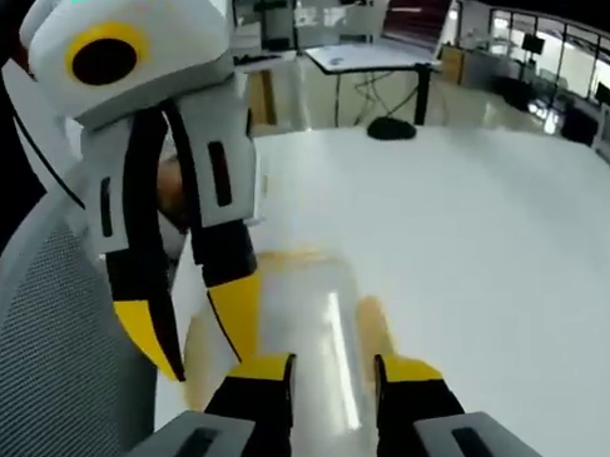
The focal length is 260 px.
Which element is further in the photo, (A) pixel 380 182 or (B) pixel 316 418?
(A) pixel 380 182

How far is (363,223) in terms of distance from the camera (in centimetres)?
31.2

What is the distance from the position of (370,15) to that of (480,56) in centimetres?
233.6

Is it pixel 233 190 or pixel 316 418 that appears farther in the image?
pixel 316 418

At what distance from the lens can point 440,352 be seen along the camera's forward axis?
0.618 ft

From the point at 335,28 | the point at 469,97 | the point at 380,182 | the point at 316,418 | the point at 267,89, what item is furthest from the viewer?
the point at 335,28

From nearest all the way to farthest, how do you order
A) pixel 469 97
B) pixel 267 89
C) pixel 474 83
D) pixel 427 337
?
pixel 427 337
pixel 267 89
pixel 469 97
pixel 474 83

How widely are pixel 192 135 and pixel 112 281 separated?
0.075 m

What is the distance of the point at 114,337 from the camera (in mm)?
209

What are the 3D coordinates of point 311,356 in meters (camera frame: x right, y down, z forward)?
(0.004, 0.107, 0.206)

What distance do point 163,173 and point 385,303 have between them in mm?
605

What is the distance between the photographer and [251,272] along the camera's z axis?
0.102 metres

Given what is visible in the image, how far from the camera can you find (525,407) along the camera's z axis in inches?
5.01

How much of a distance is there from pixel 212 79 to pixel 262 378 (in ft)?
0.379

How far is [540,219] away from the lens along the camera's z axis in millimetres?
283

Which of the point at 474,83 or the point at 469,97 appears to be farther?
the point at 474,83

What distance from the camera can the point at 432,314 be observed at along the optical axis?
0.216m

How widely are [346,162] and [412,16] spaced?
47.6 cm

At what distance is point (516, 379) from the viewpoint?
0.149m

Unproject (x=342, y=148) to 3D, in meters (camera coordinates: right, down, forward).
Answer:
(0.066, -0.145, 0.460)

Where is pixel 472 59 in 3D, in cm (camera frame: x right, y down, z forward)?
(276.7, -296.4, 317.7)

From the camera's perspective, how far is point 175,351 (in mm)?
113

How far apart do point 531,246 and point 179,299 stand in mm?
435
